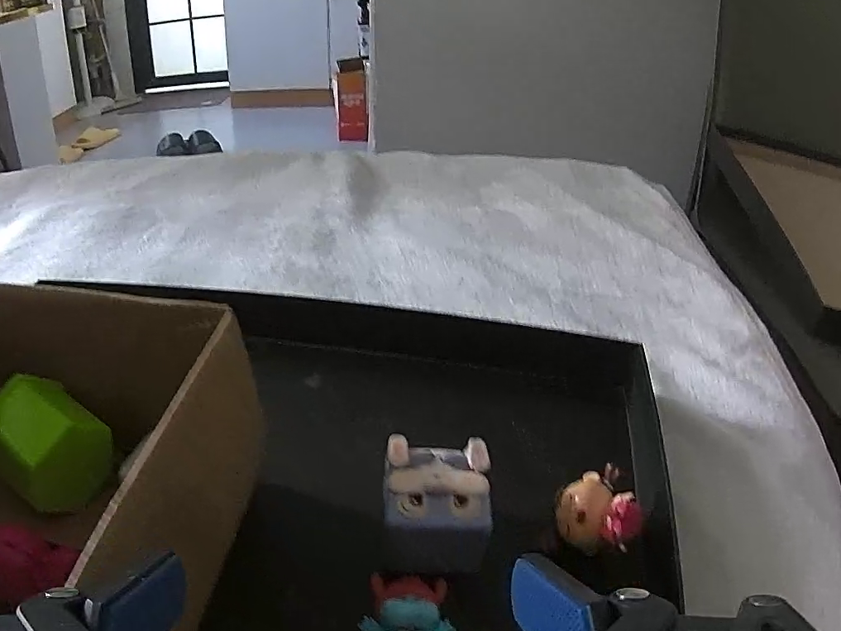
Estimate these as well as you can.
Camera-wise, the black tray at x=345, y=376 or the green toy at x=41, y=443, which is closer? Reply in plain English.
From the camera's viewpoint, the closer of the black tray at x=345, y=376 and the green toy at x=41, y=443 is the green toy.

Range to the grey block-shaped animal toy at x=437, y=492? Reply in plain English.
The estimated depth of the grey block-shaped animal toy at x=437, y=492 from the camera is 22.9 centimetres.

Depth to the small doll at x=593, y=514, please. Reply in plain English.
Seen from the camera, the small doll at x=593, y=514 lies at a depth of 22.7 centimetres.

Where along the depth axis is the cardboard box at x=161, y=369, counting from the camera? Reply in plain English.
From where the picture was taken, the cardboard box at x=161, y=369 is about 24.7 centimetres away.

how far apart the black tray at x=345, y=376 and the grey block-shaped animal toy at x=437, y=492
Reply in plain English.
As the crow flies, the black tray at x=345, y=376 to the grey block-shaped animal toy at x=437, y=492 is 12.0 centimetres.

